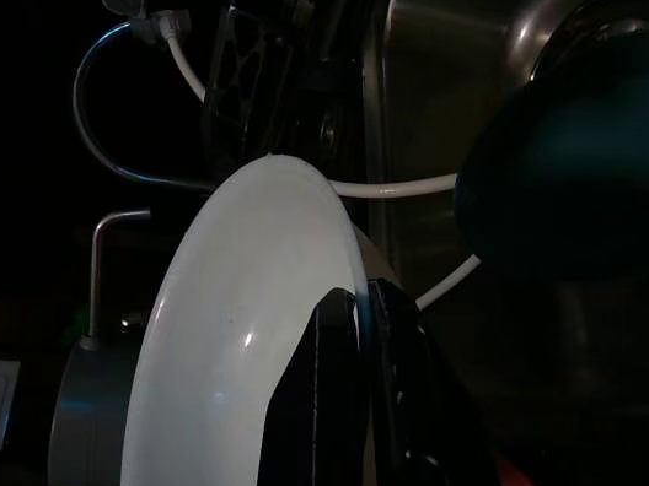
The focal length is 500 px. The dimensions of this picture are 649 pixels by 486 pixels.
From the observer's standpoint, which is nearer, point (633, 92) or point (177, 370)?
point (177, 370)

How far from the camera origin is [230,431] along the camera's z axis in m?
0.191

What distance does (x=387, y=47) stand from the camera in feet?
1.847

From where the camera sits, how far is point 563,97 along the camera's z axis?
29.4cm

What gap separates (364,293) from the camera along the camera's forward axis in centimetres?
9.6

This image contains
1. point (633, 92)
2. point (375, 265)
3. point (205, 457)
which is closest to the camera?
point (375, 265)

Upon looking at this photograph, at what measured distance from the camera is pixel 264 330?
0.619ft

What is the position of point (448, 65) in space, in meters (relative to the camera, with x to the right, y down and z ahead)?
(0.139, -0.201, 0.563)

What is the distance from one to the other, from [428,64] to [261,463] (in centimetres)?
56.0

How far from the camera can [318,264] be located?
15.7 centimetres

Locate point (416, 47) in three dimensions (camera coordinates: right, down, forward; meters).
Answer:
(0.103, -0.220, 0.559)

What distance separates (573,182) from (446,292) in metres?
0.135

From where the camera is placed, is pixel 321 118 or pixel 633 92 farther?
pixel 321 118

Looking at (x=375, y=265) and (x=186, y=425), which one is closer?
(x=375, y=265)

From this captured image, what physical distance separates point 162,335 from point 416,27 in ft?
1.555

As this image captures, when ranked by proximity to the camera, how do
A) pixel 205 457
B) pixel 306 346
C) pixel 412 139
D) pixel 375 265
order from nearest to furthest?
pixel 306 346, pixel 375 265, pixel 205 457, pixel 412 139

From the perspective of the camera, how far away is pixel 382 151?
1.765 ft

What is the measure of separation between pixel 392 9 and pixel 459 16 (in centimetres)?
7.4

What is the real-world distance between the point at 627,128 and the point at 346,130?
1.058 feet

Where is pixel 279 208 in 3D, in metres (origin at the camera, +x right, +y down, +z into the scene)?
(-0.015, -0.012, 0.165)

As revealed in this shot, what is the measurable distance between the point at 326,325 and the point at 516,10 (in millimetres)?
562

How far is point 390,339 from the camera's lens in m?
0.081

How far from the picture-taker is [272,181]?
0.160 meters
